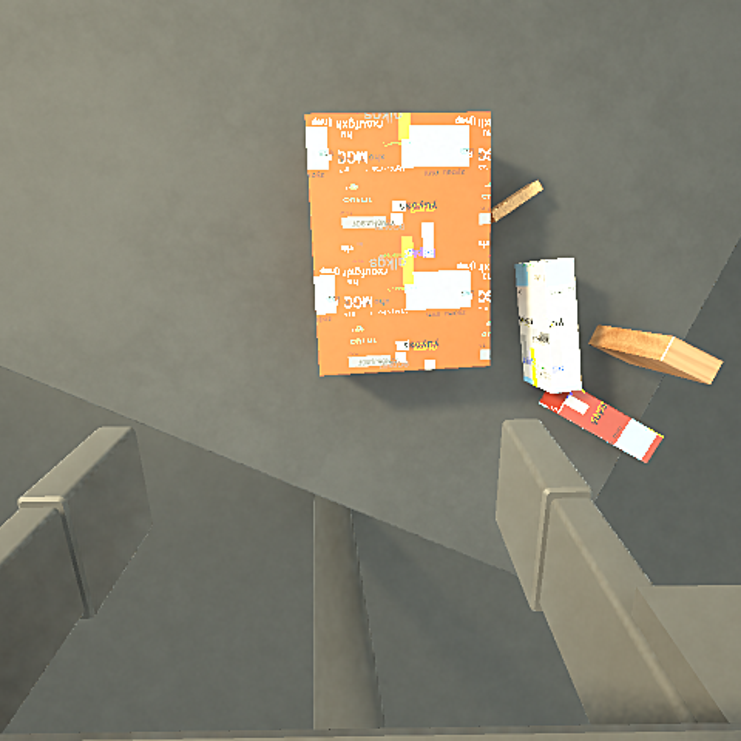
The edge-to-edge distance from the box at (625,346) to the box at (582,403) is 46 mm.
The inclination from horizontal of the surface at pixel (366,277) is 0°.
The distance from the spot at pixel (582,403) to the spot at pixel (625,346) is 65 mm.
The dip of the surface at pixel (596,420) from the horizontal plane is 0°.
